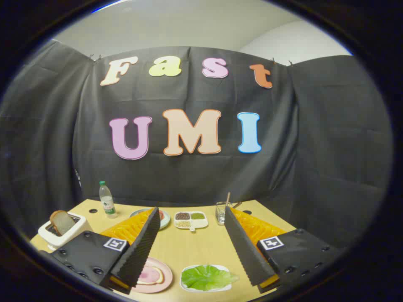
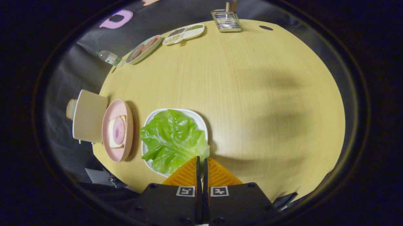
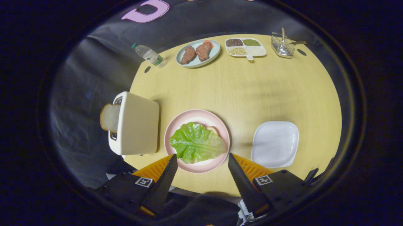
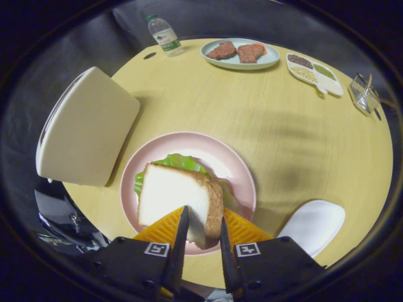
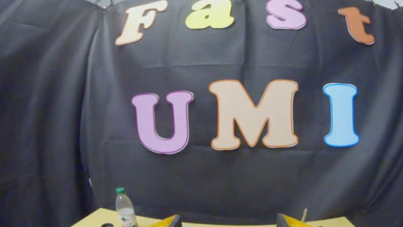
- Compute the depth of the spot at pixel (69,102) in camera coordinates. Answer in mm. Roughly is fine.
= 981
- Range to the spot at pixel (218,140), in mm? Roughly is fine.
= 798
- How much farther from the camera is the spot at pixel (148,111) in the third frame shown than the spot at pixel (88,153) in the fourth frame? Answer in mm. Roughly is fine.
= 145
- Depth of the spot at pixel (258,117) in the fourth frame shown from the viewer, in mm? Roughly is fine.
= 215
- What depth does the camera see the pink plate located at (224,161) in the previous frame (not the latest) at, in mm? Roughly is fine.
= 191
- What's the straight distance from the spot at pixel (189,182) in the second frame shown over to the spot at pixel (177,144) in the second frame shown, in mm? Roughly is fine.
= 86
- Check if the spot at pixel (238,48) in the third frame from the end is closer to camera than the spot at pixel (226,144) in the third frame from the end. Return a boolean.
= False
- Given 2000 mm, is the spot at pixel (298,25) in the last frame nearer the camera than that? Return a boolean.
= True
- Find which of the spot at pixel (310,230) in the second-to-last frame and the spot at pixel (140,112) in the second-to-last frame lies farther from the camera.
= spot at pixel (140,112) in the second-to-last frame
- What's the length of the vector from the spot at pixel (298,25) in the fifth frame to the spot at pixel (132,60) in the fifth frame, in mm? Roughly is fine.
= 812
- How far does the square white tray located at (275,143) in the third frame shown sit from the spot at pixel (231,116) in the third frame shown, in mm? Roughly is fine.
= 153
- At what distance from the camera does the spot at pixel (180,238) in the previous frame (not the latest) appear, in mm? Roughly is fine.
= 81
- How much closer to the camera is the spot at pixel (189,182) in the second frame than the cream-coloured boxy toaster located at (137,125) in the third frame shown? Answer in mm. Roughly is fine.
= 198
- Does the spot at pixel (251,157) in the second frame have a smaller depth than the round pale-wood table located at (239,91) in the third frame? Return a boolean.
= True
